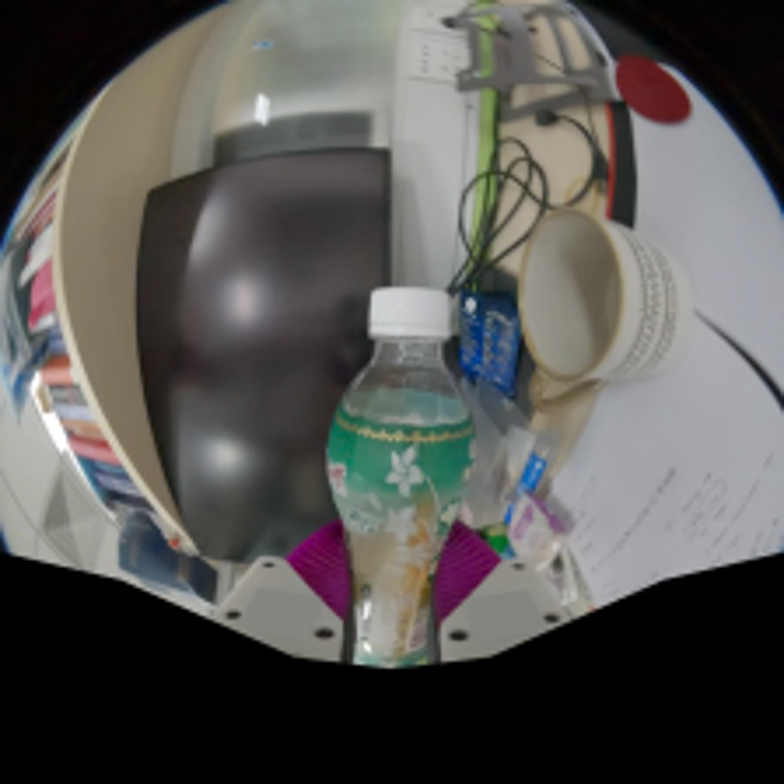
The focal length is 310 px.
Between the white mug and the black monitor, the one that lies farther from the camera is the black monitor.
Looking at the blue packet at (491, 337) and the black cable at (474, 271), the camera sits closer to the blue packet.
